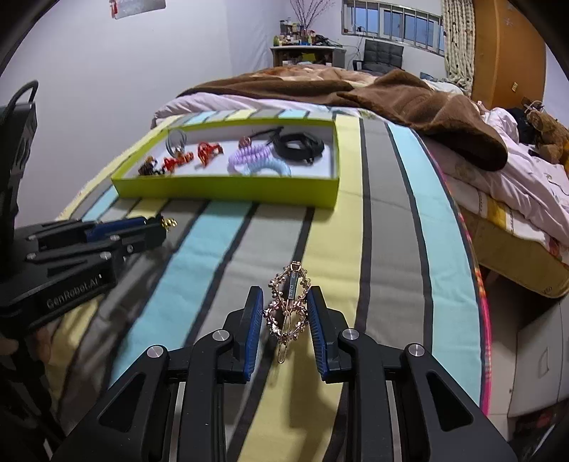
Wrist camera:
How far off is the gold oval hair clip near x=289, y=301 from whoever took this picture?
0.123 metres
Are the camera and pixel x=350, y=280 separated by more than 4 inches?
yes
